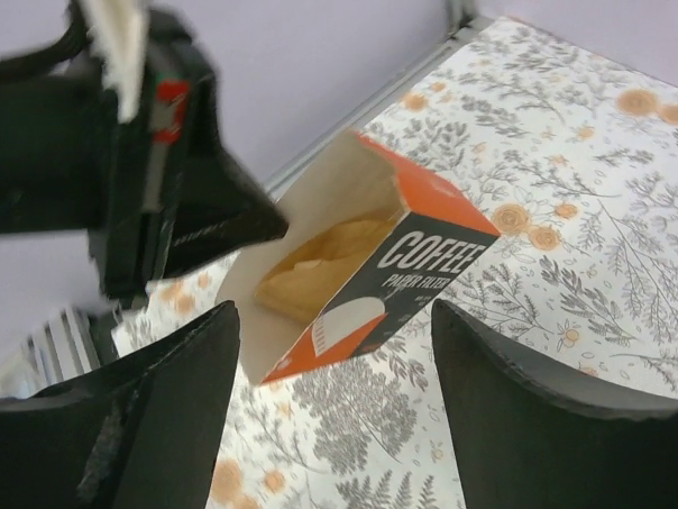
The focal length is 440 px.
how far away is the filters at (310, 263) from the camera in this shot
approx. 0.251 m

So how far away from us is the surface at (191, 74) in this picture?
approx. 0.128 m

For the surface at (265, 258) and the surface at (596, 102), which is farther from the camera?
the surface at (596, 102)

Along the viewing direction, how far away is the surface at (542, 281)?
approx. 0.434 m

